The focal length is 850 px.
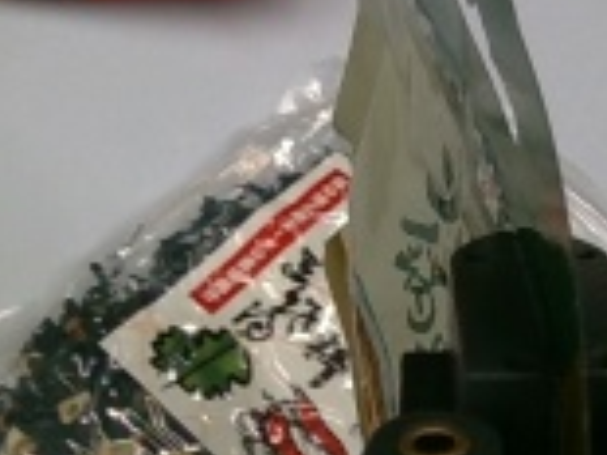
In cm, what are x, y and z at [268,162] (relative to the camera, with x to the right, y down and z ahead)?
(-1.3, -2.7, 36.1)

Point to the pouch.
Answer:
(428, 68)

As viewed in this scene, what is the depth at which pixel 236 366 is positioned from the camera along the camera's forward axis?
30.7cm

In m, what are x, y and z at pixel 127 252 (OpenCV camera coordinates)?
(-0.064, 0.010, 0.337)

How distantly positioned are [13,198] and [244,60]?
0.114 m

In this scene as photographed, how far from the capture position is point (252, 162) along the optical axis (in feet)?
1.196

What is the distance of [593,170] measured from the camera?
37.3 centimetres

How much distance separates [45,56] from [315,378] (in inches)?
7.63

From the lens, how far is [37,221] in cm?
36.1

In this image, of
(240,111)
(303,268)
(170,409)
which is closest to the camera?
(170,409)

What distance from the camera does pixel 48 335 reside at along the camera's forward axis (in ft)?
1.054

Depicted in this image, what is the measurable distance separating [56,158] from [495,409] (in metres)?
0.325

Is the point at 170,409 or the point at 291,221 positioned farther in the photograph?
the point at 291,221

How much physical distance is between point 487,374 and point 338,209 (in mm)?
266

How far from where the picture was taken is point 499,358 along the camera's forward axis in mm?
77

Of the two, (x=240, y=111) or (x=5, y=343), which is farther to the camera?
(x=240, y=111)

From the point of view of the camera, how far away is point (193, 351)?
12.20 inches

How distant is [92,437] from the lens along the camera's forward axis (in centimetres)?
29.9
